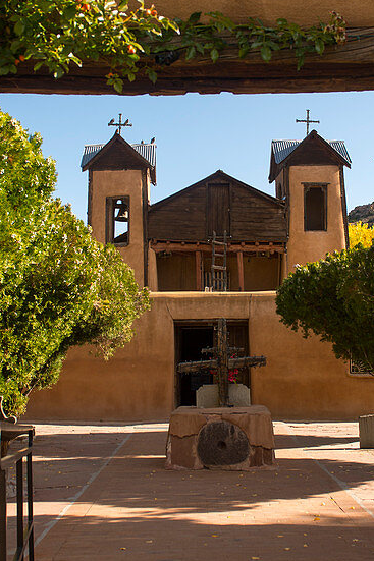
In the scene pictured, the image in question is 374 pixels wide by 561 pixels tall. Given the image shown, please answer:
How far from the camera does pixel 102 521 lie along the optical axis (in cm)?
810

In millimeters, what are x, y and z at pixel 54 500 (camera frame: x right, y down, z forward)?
(-1609, 2680, 9404)

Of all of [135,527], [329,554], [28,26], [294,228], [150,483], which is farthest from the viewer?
[294,228]

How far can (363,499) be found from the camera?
9.31 metres

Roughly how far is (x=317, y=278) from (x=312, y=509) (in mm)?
7332

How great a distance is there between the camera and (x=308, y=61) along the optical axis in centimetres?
384

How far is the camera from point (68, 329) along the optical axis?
14.1m

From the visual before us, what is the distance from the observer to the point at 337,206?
29340mm

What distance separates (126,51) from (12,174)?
20.5 ft

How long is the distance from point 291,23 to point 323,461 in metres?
10.3

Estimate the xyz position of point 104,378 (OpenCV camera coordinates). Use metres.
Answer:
(-2.34, 2.79, 21.97)

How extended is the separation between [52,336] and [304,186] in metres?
18.1

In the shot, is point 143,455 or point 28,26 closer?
point 28,26

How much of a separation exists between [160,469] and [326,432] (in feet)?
24.5

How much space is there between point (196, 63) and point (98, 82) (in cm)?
54

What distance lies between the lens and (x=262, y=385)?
21849mm

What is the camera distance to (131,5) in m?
3.88

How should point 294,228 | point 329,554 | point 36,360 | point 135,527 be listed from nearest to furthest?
point 329,554, point 135,527, point 36,360, point 294,228

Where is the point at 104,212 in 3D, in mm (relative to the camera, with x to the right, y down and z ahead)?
(-3169, -2624, 29758)

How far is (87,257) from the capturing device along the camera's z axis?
15.0m

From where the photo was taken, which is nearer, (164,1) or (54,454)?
(164,1)

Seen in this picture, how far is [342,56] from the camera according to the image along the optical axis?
3795mm

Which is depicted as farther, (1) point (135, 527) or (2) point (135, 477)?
(2) point (135, 477)
